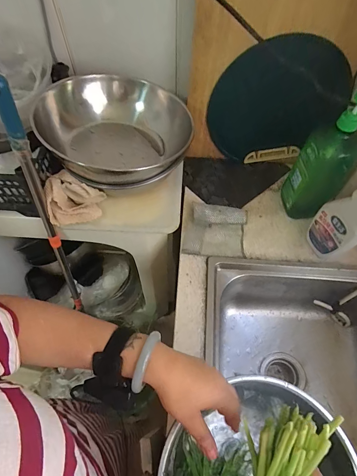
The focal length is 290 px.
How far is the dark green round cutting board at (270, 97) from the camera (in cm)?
67.4
